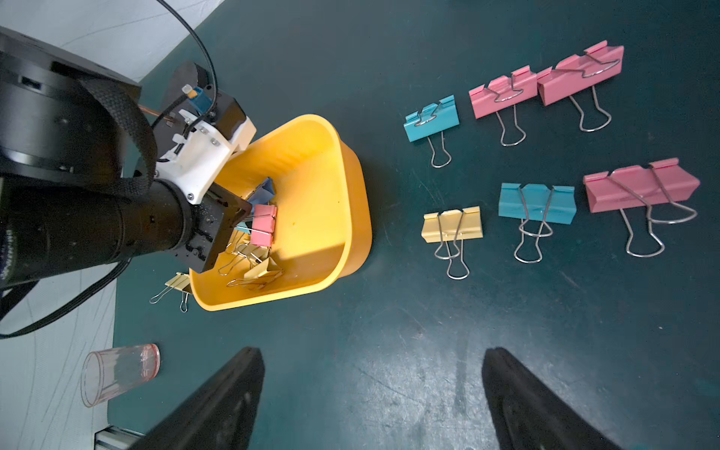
The distance between the lens and the spot at (634, 22) is 198 mm.
The distance between the lens and the spot at (164, 363) is 428 mm.
The distance between the lens and the spot at (558, 97) is 212 mm.
The distance between the lens and the spot at (344, 342) is 278 mm.
The distance between the lens and the spot at (590, 276) is 191 mm.
The distance between the lens and the spot at (607, 159) is 196 mm.
The spot at (607, 159) lies at a distance from the spot at (344, 342) of about 283 mm.
